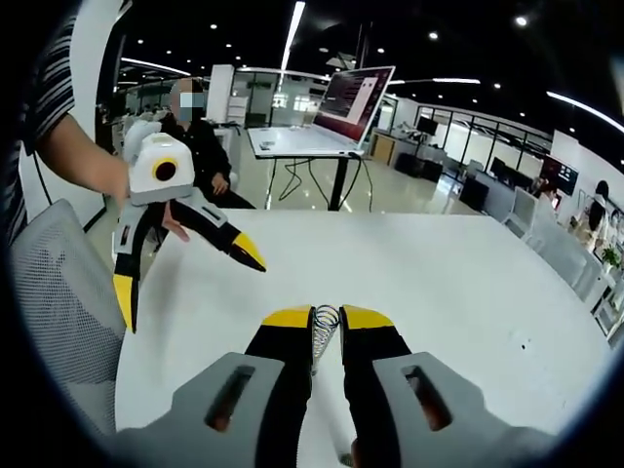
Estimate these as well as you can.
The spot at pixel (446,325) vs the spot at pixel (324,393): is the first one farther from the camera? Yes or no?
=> yes
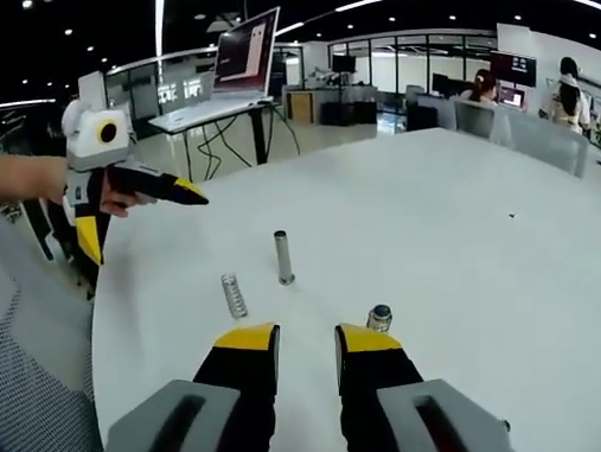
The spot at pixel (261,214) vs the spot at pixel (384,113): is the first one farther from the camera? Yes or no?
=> no
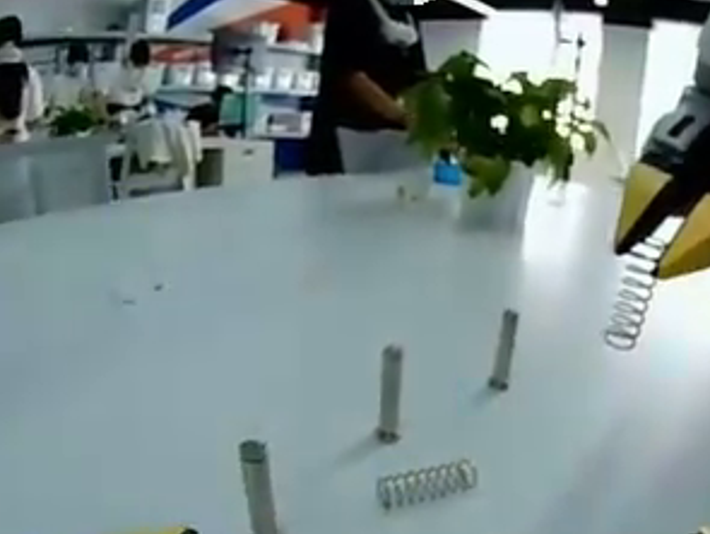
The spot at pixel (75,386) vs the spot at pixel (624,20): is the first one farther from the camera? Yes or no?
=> no
